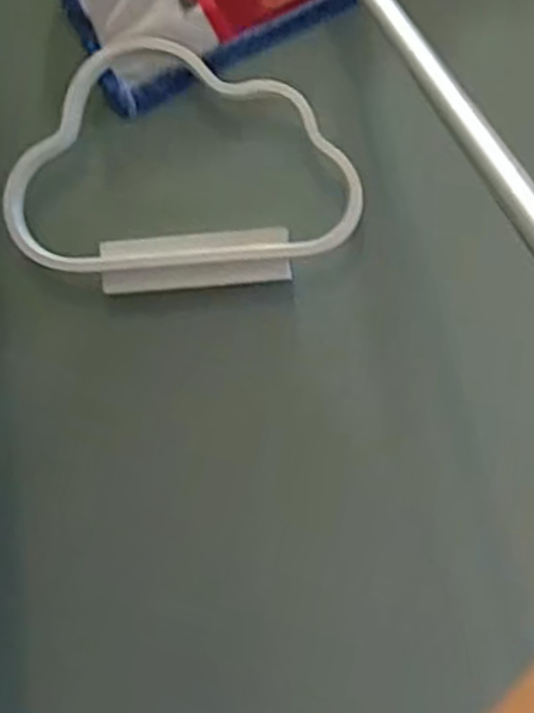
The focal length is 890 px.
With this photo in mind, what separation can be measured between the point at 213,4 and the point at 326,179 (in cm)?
17.0

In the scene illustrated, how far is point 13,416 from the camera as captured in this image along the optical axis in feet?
2.424

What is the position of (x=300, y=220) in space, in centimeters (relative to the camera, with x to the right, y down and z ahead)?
(2.8, -11.2, 72.7)

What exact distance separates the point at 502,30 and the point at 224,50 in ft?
0.739

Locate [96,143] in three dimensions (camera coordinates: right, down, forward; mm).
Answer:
(-138, -174, 725)

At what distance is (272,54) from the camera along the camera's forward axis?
2.358 ft

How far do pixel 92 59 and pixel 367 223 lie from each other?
0.837ft

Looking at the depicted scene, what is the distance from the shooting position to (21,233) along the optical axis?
70.8cm

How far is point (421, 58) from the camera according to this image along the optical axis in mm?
498

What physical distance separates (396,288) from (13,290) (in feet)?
1.010

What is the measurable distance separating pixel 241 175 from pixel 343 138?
8.9 centimetres

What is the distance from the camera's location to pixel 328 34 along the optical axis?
0.718 m

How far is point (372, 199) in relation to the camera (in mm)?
718

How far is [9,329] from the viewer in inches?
28.34

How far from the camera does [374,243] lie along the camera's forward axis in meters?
0.719

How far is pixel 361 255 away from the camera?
0.722 m

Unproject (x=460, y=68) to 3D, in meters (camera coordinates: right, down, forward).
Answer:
(0.156, -0.233, 0.704)

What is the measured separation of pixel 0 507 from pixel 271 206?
13.15 inches
